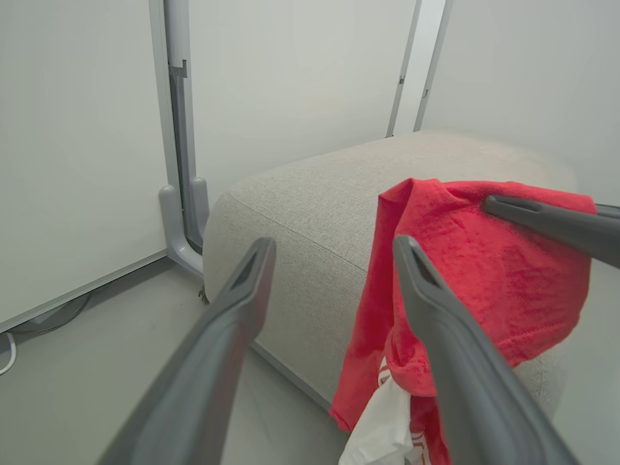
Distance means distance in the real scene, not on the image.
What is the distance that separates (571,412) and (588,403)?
5.4 centimetres

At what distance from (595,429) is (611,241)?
691 millimetres

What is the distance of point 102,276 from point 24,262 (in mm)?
145

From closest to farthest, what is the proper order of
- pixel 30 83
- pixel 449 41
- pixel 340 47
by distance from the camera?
pixel 30 83 < pixel 340 47 < pixel 449 41

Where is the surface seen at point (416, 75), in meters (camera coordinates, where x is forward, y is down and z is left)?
(1.316, -0.695, -0.469)

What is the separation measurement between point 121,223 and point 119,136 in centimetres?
18.3

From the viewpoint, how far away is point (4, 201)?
1.726 feet

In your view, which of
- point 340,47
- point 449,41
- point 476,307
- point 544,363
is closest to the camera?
point 476,307

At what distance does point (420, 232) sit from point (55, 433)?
2.145 ft

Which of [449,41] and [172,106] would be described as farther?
[449,41]

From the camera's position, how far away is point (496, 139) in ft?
3.495

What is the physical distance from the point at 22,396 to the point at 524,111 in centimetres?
160.6

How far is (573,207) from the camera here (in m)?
0.143

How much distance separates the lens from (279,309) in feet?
1.514

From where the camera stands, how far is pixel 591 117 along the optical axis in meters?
0.985

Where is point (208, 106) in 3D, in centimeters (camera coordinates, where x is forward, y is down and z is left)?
(73.4, -28.8, 22.9)

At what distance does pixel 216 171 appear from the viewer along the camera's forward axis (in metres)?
0.833

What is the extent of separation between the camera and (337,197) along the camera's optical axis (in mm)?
483

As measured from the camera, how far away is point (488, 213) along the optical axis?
16.4cm

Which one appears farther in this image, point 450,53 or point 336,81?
point 450,53

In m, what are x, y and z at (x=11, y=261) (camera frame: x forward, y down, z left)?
(0.567, 0.050, 0.504)

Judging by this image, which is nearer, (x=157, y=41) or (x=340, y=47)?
(x=157, y=41)

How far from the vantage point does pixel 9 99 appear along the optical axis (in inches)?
18.80
